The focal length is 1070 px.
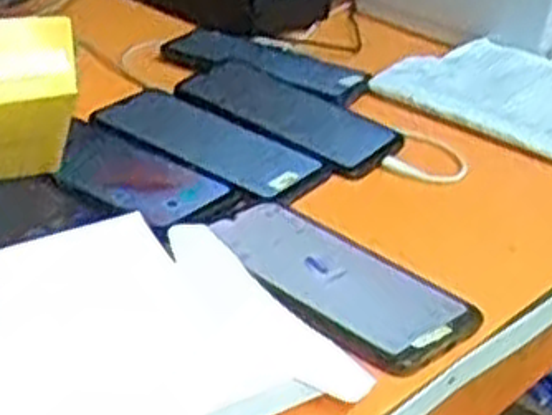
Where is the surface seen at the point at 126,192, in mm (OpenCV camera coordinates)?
(-93, -9, 669)

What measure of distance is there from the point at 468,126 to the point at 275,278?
281mm

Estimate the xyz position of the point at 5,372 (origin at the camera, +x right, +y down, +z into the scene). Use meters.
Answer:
(-0.128, 0.078, 0.505)

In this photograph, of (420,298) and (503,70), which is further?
(503,70)

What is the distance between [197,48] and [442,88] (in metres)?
0.201

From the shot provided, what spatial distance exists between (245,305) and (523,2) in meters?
0.498

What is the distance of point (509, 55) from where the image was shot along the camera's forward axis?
958 mm

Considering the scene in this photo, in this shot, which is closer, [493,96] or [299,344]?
[299,344]

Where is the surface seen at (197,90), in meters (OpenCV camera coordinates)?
(-0.059, -0.088, 0.817)

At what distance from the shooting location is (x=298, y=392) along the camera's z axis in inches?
19.93

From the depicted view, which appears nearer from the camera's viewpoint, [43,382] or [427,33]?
[43,382]

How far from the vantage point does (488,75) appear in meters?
0.934

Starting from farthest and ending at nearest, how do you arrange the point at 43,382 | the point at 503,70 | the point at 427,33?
the point at 427,33 → the point at 503,70 → the point at 43,382

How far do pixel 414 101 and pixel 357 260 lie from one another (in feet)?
0.844

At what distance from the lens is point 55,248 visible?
56.1cm

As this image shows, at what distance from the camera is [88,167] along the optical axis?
0.690m

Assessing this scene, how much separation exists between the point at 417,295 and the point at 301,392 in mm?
126

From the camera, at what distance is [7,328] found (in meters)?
0.528

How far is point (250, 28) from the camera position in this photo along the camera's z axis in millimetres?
959

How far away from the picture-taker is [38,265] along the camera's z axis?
0.553 meters

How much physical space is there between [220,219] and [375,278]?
0.340 ft

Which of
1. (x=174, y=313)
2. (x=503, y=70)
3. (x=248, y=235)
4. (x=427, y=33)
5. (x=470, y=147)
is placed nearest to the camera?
(x=174, y=313)

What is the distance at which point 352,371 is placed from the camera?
52.4cm
